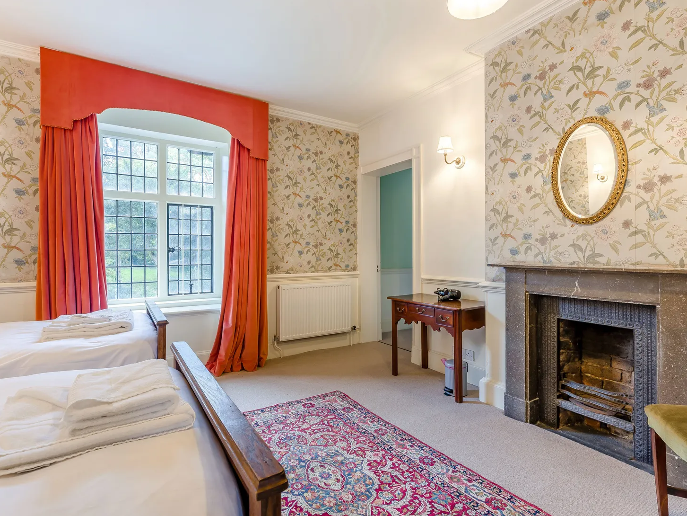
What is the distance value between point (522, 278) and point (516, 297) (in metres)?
0.14

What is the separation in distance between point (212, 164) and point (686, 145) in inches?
156

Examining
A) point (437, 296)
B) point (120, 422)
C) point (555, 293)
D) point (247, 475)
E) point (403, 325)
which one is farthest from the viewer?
point (403, 325)

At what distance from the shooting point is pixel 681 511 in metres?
1.56

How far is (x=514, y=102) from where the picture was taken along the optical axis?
2.56 metres

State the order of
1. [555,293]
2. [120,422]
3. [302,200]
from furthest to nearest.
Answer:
1. [302,200]
2. [555,293]
3. [120,422]

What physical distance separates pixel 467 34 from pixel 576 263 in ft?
5.89

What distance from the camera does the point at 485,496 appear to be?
1.68 meters

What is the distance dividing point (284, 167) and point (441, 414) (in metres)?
2.90

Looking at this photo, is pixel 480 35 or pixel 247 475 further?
pixel 480 35

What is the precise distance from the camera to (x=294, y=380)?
128 inches

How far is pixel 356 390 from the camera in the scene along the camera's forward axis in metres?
3.01

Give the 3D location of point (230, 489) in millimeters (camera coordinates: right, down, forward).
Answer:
(-270, 552, 865)

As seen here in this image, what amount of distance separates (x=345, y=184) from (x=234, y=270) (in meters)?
1.76

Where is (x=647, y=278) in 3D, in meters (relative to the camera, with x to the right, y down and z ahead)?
(1.54, 0.10, 1.83)

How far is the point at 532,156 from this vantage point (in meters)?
2.45

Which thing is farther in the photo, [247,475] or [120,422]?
[120,422]

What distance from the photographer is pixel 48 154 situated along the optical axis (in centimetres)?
277

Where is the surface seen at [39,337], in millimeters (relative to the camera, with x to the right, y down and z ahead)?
(-1747, 458, 2080)

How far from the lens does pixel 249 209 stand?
11.9ft

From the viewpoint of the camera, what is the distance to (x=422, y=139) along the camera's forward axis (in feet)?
11.9

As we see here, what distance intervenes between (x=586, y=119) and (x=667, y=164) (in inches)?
20.4

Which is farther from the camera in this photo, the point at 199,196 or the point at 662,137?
the point at 199,196
